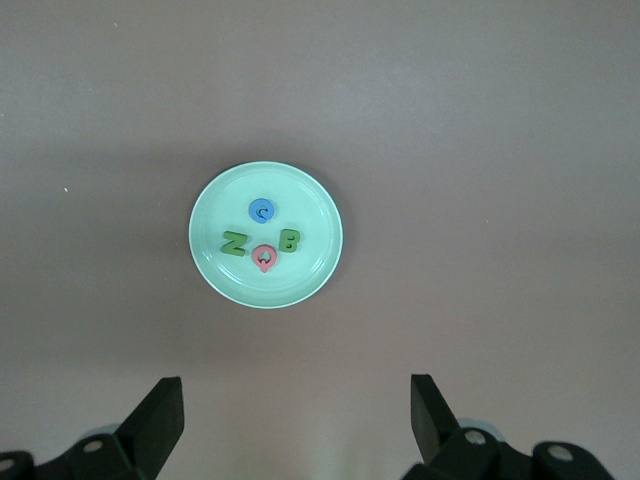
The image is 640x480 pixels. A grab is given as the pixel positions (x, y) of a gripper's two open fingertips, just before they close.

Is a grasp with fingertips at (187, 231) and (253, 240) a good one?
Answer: Yes

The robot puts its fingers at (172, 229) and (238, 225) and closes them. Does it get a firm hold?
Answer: No

